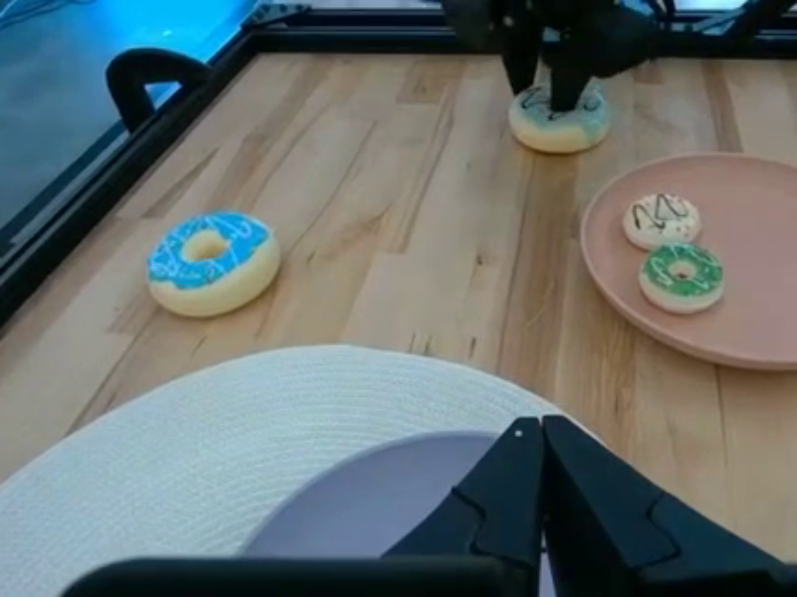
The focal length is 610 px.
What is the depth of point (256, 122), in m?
0.55
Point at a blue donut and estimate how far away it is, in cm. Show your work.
Location: (243, 232)
Edge pixels: (148, 278), (259, 222)
Apparent size = √((259 - 148)² + (278 - 222)²) = 124 px
Real size ≈ 7.6 cm
Distance = focal length · real size / apparent size = 610 · 7.6 / 124 = 37.4 cm
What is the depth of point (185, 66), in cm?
56.6
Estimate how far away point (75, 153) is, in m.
2.27
